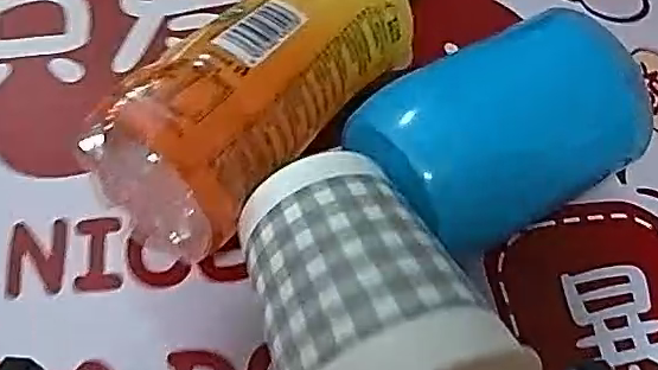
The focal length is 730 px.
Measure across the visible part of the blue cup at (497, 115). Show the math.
Real size ~ 6.6 cm
Endpoints: (457, 51), (556, 210)
Size in pixels = sqrt((556 - 457)**2 + (210 - 51)**2) = 187 px
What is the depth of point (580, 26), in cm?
25.2
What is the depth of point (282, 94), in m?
0.23
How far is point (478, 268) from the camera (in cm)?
26.2
